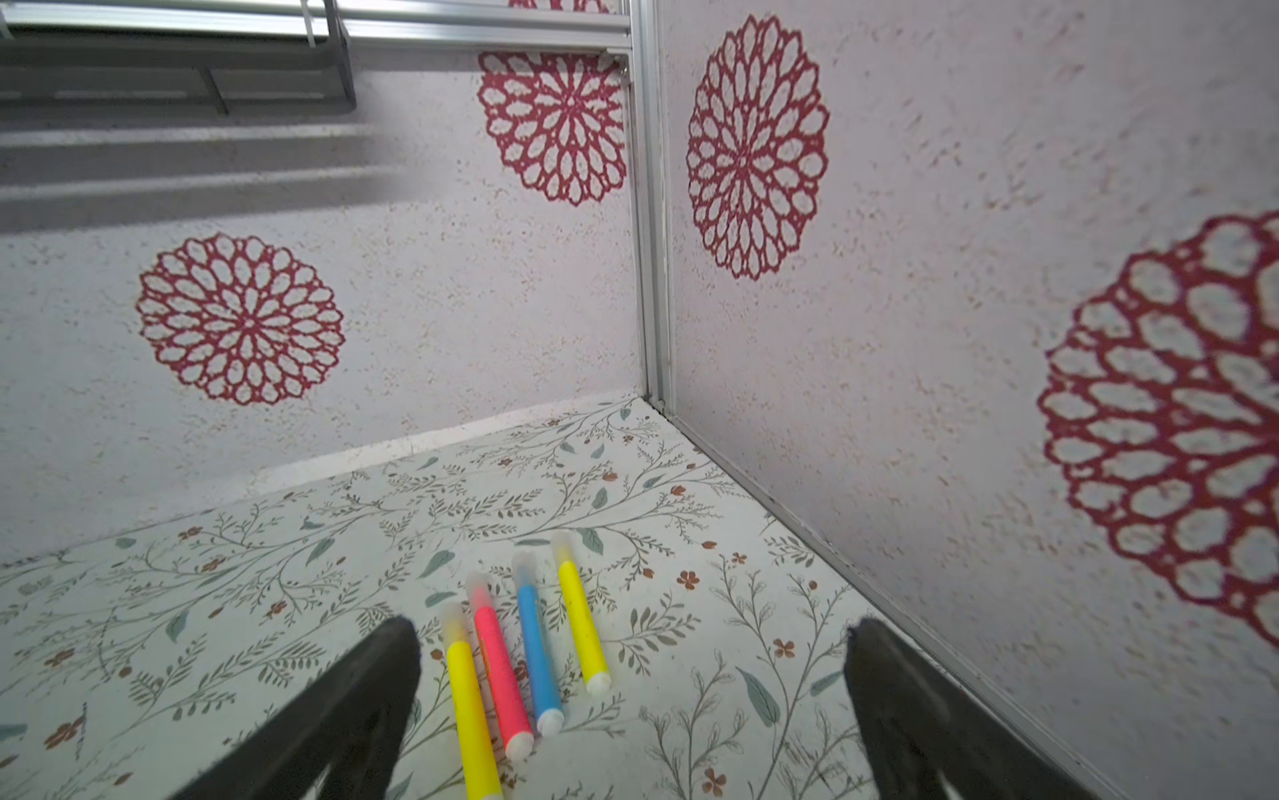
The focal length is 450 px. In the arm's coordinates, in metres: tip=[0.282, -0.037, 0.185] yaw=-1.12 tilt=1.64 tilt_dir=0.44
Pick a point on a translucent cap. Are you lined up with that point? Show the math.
Translucent cap: at (477, 585)
Where the gripper would land, going straight down: below the picture
Offset right in the picture ≈ -0.135 m
Offset up in the picture ≈ 0.191 m
Picture right, in the arm's axes = (cos(yaw), sin(yaw)) = (cos(-1.12), sin(-1.12)) = (0.436, -0.900)
Picture up, in the arm's axes = (-sin(yaw), cos(yaw)) = (0.900, 0.436)
Move = offset right × picture right + offset up × picture up = -0.135 × (0.436, -0.900) + 0.191 × (0.900, 0.436) = (0.113, 0.205) m
Goal = tip + move = (0.282, -0.037) + (0.113, 0.205) = (0.395, 0.168) m
Length of the move = √(0.113² + 0.205²) = 0.234 m
Lined up (within 0.02 m)? 0.234 ≥ 0.02, so no
